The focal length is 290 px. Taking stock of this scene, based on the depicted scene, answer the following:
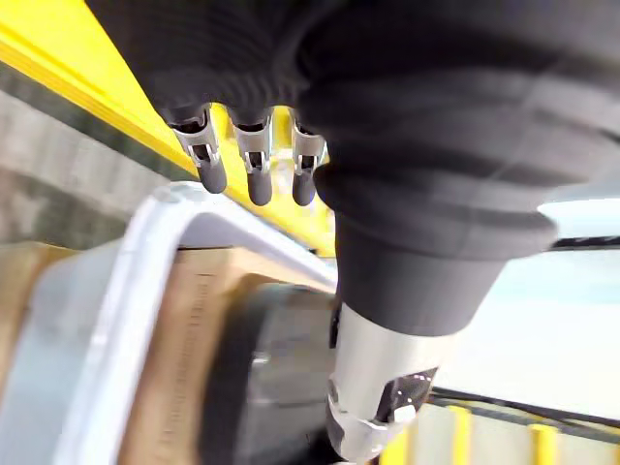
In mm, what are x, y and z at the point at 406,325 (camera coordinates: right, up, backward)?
(22, -20, -72)

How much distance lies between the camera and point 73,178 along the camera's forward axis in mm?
578

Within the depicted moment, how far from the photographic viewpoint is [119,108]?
1.531ft

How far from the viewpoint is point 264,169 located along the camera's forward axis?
0.577ft

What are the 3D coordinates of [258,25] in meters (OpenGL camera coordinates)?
(-0.012, 0.043, -0.057)

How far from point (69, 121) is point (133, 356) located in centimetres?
62.0

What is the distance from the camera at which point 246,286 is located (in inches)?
8.25

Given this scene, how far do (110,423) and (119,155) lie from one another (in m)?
0.648

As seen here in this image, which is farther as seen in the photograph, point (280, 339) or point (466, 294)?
point (280, 339)

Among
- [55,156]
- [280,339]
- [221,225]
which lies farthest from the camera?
[55,156]

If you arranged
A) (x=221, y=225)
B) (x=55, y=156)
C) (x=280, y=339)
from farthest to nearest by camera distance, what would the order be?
(x=55, y=156) → (x=221, y=225) → (x=280, y=339)

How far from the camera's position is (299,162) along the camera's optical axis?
0.508ft

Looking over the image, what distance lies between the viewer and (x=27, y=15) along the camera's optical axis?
35.6cm

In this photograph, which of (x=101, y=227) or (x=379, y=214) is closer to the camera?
(x=379, y=214)

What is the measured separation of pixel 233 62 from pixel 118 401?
0.671ft

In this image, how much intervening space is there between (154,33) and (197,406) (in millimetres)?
194

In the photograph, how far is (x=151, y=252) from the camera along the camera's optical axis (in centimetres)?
19.9

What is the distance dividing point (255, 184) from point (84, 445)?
187mm

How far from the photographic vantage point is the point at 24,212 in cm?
51.5

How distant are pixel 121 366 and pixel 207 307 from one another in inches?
2.36

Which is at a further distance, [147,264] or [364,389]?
[147,264]

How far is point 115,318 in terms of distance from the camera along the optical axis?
19.6 centimetres

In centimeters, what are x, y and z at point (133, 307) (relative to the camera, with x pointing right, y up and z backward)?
(-12.0, -4.2, -19.2)
